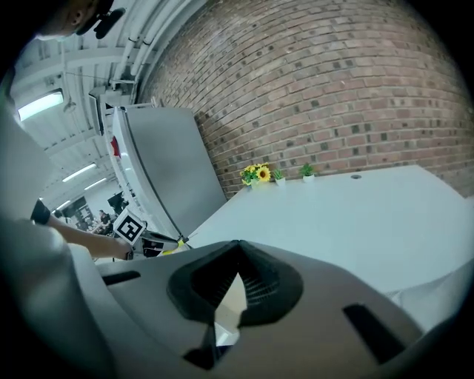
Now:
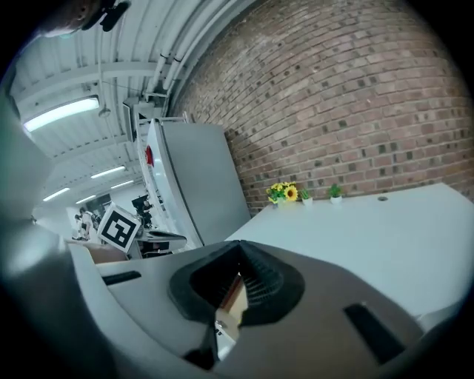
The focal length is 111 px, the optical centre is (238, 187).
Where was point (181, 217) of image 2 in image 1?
[155, 211]
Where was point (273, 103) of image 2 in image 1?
[244, 83]
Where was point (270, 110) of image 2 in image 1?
[241, 91]
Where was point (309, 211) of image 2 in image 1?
[283, 192]
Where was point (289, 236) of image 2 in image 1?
[263, 216]
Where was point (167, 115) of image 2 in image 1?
[135, 102]
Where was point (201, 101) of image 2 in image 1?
[170, 84]
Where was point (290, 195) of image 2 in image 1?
[263, 176]
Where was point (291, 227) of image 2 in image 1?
[264, 207]
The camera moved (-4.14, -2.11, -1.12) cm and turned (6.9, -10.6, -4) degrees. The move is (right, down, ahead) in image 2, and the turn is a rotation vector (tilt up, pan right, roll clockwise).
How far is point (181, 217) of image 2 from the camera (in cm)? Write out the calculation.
Match in image 1: (155, 211)
Lens distortion: too large to triangulate
Estimated depth: about 56.8 cm
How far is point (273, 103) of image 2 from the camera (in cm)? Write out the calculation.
Match in image 1: (244, 83)
Lens distortion: too large to triangulate
Estimated depth: about 60.0 cm
